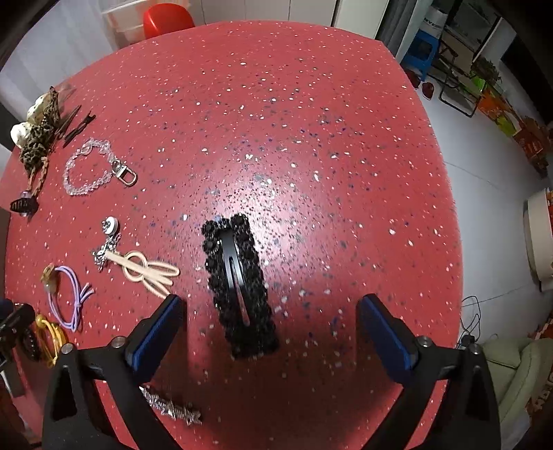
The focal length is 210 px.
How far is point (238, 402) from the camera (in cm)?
9.8
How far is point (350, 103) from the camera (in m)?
0.148
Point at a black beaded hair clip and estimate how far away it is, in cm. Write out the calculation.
Pixel: (237, 283)
Edges: (214, 293), (264, 280)
Apparent span = sqrt((264 - 214)**2 + (293 - 280)**2) = 52 px
Actual span ~ 2.8 cm
Depth = focal length * actual span / apparent span = 210 * 2.8 / 52 = 11.3 cm
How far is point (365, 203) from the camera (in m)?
0.127
